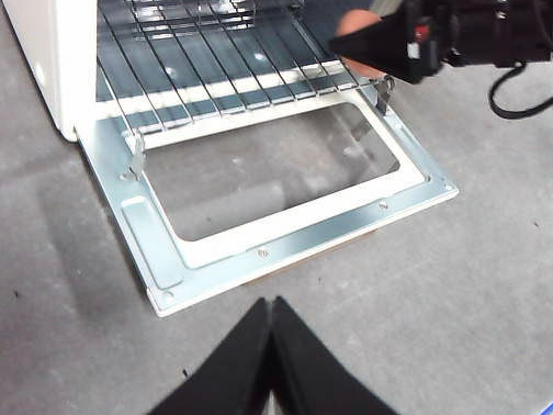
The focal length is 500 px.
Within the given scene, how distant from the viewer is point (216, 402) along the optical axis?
78 mm

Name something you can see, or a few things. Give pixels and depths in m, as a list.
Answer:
- egg [357, 27]: 0.402 m
- open door [274, 224]: 0.378 m

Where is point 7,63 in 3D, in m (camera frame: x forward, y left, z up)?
(0.431, 0.235, 0.126)

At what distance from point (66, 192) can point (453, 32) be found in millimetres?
310

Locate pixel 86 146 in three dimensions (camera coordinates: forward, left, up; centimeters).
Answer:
(37.1, 14.2, 4.6)

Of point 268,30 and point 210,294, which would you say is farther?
point 268,30

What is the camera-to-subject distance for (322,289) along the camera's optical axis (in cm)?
40.8

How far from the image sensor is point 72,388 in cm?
31.4

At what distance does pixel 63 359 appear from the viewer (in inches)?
12.63

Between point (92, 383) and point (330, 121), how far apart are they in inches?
13.12

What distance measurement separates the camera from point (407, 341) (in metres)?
0.406

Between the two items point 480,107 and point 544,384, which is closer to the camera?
point 544,384

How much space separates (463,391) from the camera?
39.8 cm

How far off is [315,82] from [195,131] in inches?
5.52

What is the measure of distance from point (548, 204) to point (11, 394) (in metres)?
0.532

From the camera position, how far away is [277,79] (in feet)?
1.502

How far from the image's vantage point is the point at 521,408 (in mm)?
405

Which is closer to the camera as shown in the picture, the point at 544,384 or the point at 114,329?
the point at 114,329
